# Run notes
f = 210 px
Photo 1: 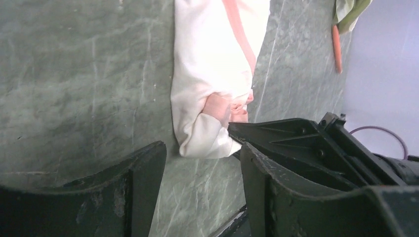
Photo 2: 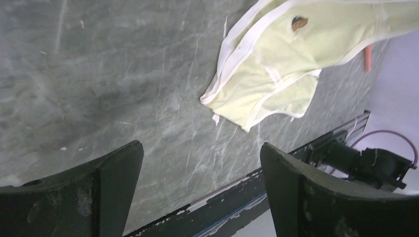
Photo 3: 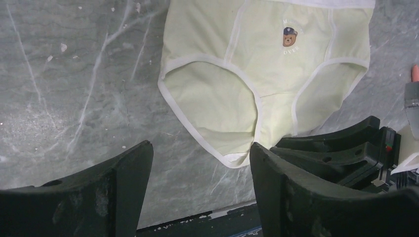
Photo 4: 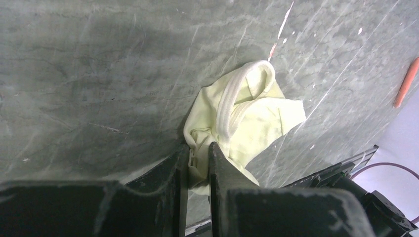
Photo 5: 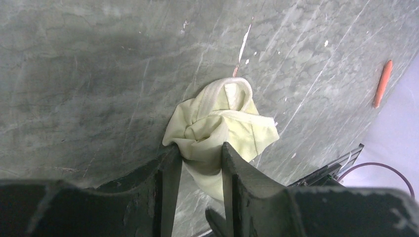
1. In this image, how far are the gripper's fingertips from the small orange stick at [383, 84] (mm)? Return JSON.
{"result_mm": 435}
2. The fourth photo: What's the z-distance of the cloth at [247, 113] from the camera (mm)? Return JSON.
{"result_mm": 157}
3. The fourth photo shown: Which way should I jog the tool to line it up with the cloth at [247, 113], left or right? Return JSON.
{"result": "right"}
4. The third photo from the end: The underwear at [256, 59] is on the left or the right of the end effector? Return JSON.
{"result": "right"}
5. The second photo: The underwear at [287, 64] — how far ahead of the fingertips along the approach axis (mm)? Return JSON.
{"result_mm": 132}
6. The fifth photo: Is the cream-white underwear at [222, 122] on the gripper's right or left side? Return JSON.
{"result": "right"}
